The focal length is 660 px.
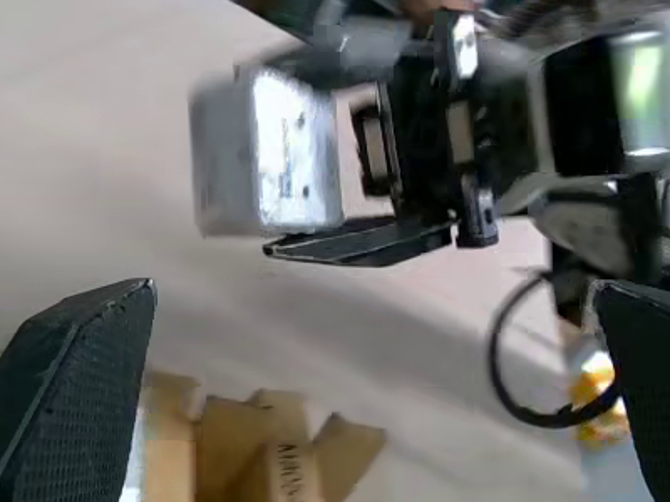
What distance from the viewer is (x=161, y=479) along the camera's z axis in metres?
0.187

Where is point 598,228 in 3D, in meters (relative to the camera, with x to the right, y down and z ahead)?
(0.122, -0.010, 0.310)

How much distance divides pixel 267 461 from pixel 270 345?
0.325 feet

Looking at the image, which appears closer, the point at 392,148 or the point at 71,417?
the point at 71,417

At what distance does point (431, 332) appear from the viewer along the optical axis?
386 mm

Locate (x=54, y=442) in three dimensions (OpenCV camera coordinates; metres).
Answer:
(-0.028, 0.019, 0.064)

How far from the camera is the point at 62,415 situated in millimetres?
66

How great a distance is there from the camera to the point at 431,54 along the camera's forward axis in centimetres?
22.7

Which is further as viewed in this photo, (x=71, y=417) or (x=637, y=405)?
(x=637, y=405)

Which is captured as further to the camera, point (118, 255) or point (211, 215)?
point (118, 255)

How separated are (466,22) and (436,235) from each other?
2.89 inches

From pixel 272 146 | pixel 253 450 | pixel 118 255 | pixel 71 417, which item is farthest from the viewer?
pixel 118 255

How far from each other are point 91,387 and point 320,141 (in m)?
0.137

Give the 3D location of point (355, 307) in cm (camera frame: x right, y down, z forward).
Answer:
(1.1, 3.1, 36.9)

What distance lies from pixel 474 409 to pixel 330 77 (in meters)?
0.217

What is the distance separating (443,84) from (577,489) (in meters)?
0.231

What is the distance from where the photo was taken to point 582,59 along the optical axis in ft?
0.614

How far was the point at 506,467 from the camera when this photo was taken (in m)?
0.327

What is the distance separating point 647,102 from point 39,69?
1.157 ft

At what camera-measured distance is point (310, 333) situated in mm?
331

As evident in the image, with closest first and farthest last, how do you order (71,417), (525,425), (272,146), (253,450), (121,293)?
(71,417), (121,293), (272,146), (253,450), (525,425)

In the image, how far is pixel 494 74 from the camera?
22.0cm

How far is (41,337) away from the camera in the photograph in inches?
2.86
